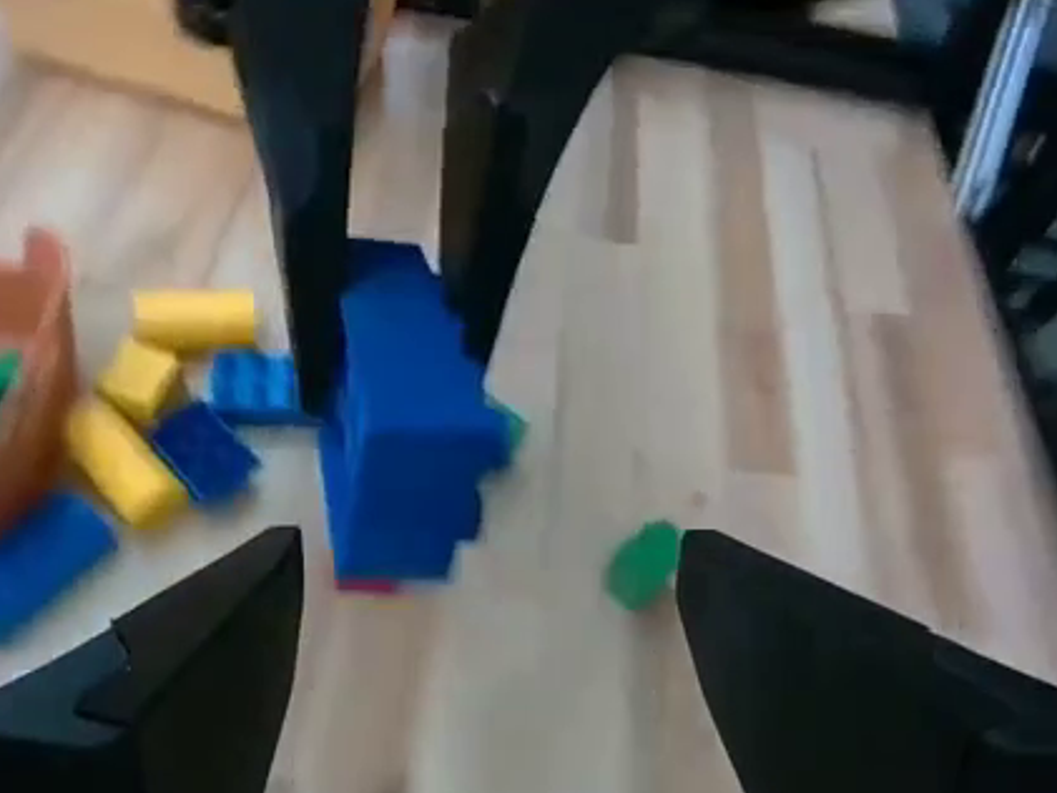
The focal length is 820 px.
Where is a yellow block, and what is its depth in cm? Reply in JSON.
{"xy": [144, 493], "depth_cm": 35.0}
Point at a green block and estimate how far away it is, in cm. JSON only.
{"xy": [646, 558], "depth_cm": 35.7}
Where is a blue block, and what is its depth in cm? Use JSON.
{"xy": [21, 570], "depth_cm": 33.3}
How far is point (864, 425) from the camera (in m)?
0.45
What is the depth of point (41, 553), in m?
0.34
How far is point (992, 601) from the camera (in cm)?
40.1
